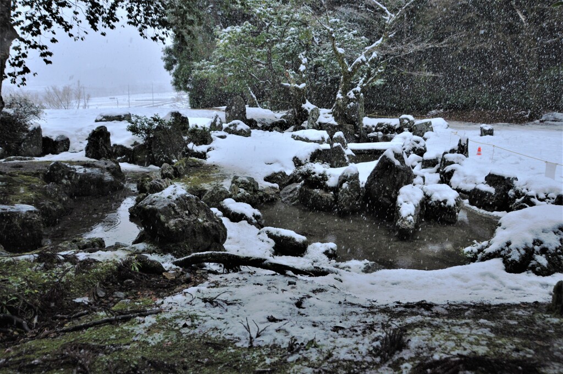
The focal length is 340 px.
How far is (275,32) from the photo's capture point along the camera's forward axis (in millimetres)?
20266

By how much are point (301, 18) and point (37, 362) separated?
2153 cm

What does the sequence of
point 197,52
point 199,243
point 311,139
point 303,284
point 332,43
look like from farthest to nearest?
point 197,52
point 332,43
point 311,139
point 199,243
point 303,284

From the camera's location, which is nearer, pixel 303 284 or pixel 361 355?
pixel 361 355

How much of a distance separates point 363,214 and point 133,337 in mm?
7539

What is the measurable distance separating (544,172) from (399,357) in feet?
40.6

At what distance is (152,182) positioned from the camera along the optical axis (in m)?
9.40

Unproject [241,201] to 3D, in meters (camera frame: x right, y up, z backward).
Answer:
(-1.07, -0.39, -9.24)

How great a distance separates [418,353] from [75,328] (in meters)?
2.44

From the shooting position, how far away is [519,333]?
99.8 inches

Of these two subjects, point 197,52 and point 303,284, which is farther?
point 197,52

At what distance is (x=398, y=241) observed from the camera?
769 centimetres

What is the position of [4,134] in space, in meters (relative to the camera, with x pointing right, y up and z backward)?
(-9.97, 1.89, -12.35)

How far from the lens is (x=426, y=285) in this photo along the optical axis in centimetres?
446

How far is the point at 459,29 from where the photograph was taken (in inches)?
941

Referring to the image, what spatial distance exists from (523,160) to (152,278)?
14.0 m

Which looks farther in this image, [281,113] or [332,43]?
[281,113]

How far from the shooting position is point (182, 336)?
8.29 ft

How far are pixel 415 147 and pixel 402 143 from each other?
105cm

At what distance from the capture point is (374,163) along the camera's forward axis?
1203 cm

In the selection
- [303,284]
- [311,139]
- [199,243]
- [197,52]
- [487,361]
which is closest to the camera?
[487,361]

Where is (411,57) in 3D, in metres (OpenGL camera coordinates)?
(9.79, 9.75, -25.88)

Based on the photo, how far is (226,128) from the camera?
17109 millimetres
